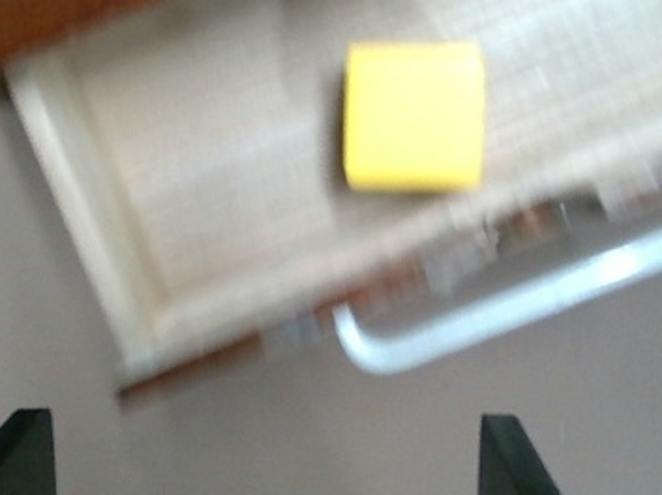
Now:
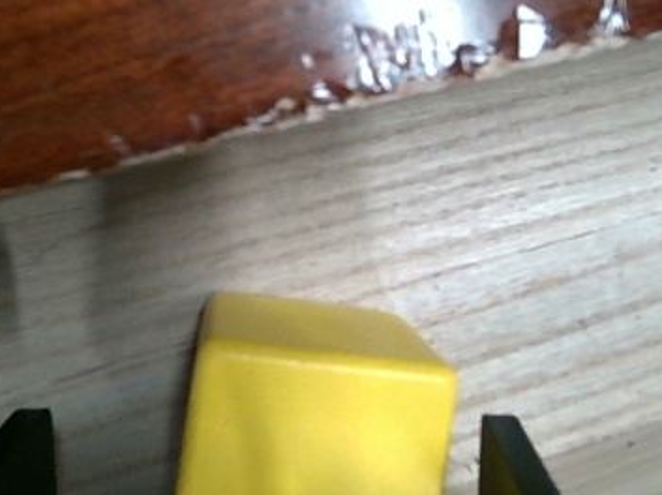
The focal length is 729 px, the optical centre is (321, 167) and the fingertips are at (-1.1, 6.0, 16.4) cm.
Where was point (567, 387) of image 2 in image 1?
[576, 103]
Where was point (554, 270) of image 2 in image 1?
[554, 25]
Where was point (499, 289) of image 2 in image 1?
[521, 39]
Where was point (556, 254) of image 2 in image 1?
[553, 14]
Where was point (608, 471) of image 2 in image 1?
[608, 132]
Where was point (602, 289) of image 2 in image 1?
[588, 38]
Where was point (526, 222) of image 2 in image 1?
out of view
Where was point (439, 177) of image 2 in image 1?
out of view
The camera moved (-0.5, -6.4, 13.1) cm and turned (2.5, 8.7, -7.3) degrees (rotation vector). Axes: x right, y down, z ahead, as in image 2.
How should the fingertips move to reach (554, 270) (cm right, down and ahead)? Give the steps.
In image 1: (554, 25)
Lens distortion: small
Corrected for the turn = (554, 25) rotated by (-2.5, -8.7, 7.3) degrees = (449, 85)
Shift in y = 85 − 270 = -185 px
Pixels from centre = 85 − 167 = -82 px
Depth = (focal length × move down − pixels from centre × move ahead) / shift = (729 × (-6.4) − (-82) × 13.1) / (-185) = (-4665.6 − (-1074.2)) / (-185) = -3591.4 / (-185) = 19.4 cm
Right of the camera = (x − centre x) × depth / focal length = (554 − 321) × 19.4 / 729 = 6.2 cm
Down from the camera = (y − centre y) × depth / focal length = (270 − 167) × 19.4 / 729 = 2.7 cm
Offset = (right, down, depth) − fingertips = (6.2, 2.7, 19.4) − (-1.1, 6.0, 16.4) = (7.3, -3.3, 3.0) cm
Between the fingers? no
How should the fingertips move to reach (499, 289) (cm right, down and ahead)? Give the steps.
In image 1: (521, 39)
Lens distortion: small
Corrected for the turn = (521, 39) rotated by (-2.5, -8.7, 7.3) degrees = (417, 93)
Shift in y = 93 − 289 = -196 px
Pixels from centre = 93 − 167 = -74 px
Depth = (focal length × move down − pixels from centre × move ahead) / shift = (729 × (-6.4) − (-74) × 13.1) / (-196) = (-4665.6 − (-969.4)) / (-196) = -3696.2 / (-196) = 18.9 cm
Right of the camera = (x − centre x) × depth / focal length = (499 − 321) × 18.9 / 729 = 4.6 cm
Down from the camera = (y − centre y) × depth / focal length = (289 − 167) × 18.9 / 729 = 3.2 cm
Offset = (right, down, depth) − fingertips = (4.6, 3.2, 18.9) − (-1.1, 6.0, 16.4) = (5.7, -2.8, 2.5) cm
Between the fingers? no
